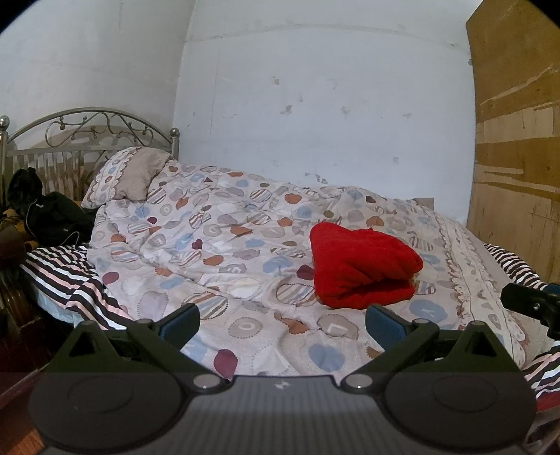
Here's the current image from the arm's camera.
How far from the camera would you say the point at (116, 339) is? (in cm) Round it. 8 cm.
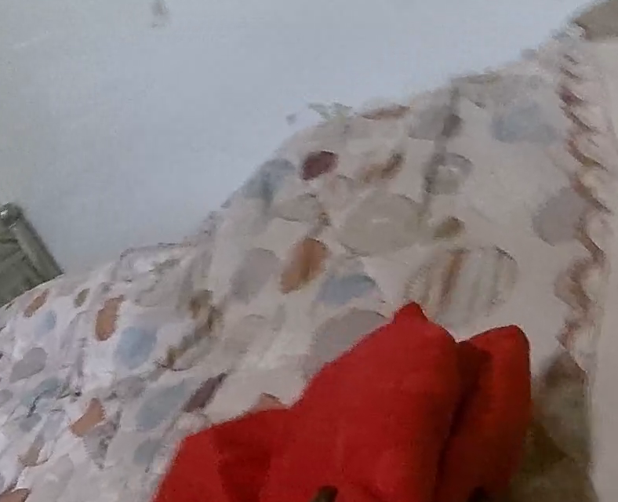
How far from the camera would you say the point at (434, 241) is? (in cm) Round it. 44 cm.
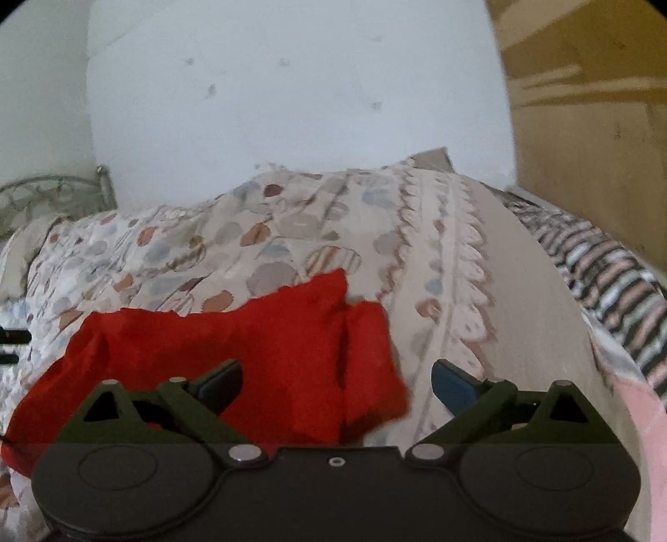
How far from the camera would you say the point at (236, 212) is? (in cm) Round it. 59 cm.
